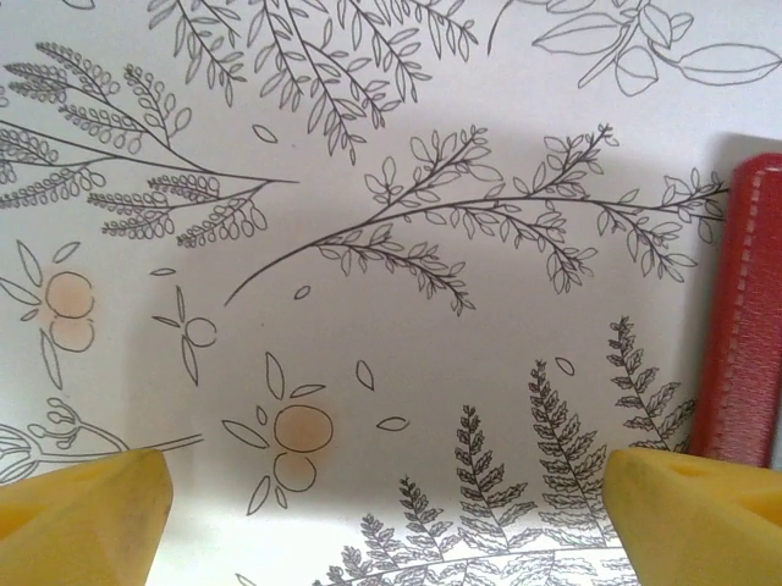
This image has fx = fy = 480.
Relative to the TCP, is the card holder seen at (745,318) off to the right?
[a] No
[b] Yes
[b] Yes
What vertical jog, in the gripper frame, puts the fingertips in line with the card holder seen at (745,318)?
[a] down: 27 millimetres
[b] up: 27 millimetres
[b] up: 27 millimetres
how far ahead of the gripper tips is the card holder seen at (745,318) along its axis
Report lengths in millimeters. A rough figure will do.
13 millimetres.
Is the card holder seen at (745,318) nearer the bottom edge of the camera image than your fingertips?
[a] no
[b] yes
[a] no
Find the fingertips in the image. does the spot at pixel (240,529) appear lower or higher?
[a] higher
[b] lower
[b] lower
